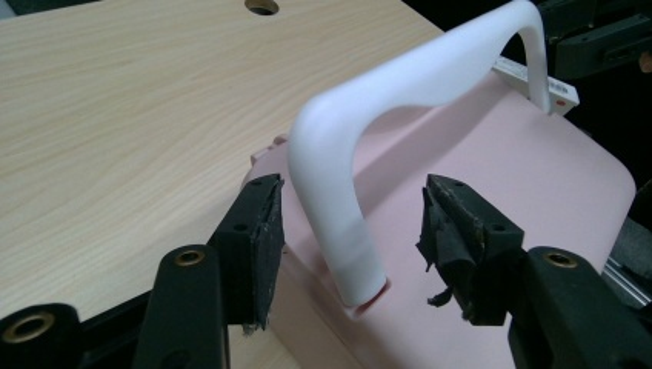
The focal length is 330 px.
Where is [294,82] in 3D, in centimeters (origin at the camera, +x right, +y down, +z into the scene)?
(-3.9, -12.6, 40.9)

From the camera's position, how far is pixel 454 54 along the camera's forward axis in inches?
5.95

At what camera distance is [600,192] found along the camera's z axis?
0.197 metres

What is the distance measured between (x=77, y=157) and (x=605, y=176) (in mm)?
400

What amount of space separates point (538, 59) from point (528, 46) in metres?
0.010

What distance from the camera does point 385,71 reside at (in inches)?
5.01

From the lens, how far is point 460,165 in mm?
180

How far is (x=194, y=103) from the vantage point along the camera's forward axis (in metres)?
0.354

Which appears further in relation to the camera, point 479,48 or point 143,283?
point 143,283

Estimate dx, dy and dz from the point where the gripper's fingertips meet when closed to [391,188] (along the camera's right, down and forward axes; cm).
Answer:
(2.2, -0.6, 4.7)

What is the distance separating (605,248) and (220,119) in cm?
32.9

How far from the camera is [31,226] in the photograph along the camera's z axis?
0.824 ft

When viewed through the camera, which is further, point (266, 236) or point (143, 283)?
point (143, 283)

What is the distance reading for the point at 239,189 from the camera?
0.310m

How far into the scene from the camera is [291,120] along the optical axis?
374 mm

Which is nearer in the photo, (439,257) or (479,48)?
(439,257)

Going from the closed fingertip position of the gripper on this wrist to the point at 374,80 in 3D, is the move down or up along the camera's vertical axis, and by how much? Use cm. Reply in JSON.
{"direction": "up", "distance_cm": 4.6}

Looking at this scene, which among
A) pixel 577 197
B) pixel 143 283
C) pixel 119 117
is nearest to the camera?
pixel 577 197

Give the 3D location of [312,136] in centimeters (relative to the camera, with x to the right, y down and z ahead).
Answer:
(-0.4, -1.5, 10.7)

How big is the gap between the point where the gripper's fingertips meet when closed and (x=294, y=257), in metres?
0.042

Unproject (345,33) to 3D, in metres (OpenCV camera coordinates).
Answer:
(0.028, -0.225, 0.493)

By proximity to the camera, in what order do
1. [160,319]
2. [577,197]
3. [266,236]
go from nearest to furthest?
1. [160,319]
2. [266,236]
3. [577,197]

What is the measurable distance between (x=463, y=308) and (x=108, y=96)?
1.234 feet

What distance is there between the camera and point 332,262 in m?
0.121

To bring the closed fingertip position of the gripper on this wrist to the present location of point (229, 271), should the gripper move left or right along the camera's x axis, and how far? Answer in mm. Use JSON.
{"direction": "left", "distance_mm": 31}

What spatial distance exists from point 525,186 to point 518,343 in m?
0.139

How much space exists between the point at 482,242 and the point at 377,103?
0.214 feet
